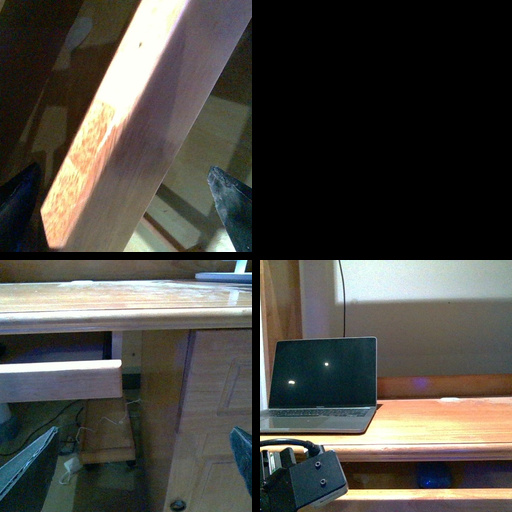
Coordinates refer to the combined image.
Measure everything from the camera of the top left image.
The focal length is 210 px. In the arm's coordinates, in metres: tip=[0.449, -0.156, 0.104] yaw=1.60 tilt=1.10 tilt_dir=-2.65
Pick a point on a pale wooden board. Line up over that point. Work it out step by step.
Pale wooden board: at (148, 105)
Spot straight below the gripper: (124, 173)
Gap right in the image ≈ 0.028 m
Gap up in the image ≈ 0.017 m
Image right, in the arm's axes = (cos(yaw), sin(yaw)) = (cos(1.60), sin(1.60)) = (-0.029, 1.000)
Image up, in the arm's axes = (-sin(yaw), cos(yaw)) = (-1.000, -0.029)
Move = gap right × image right + gap up × image up = 0.028 × (-0.029, 1.000) + 0.017 × (-1.000, -0.029) = (-0.018, 0.028) m
Goal = tip + move = (0.449, -0.156) + (-0.018, 0.028) = (0.431, -0.128) m
Length of the move = √((-0.018)² + 0.028²) = 0.033 m
Lined up to begin with (within 0.02 m)? 0.033 ≥ 0.02, so no
